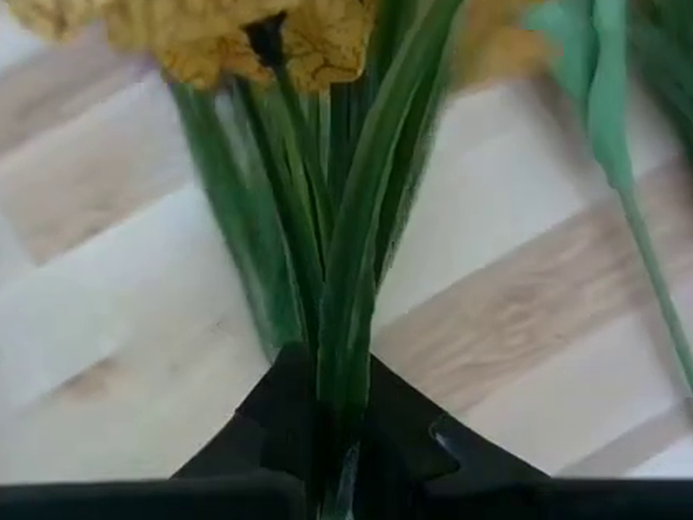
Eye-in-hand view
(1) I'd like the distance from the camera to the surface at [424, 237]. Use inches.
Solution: I'd estimate 8.6 inches.
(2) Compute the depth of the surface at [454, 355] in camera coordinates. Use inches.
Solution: I'd say 8.7 inches.
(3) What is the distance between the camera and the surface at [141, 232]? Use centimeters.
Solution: The depth is 20.1 centimeters.
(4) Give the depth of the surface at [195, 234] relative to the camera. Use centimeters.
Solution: Roughly 20.5 centimeters from the viewpoint.
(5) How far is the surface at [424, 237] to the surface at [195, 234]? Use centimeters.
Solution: 9.0 centimeters
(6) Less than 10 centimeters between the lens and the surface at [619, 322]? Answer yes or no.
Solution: No.
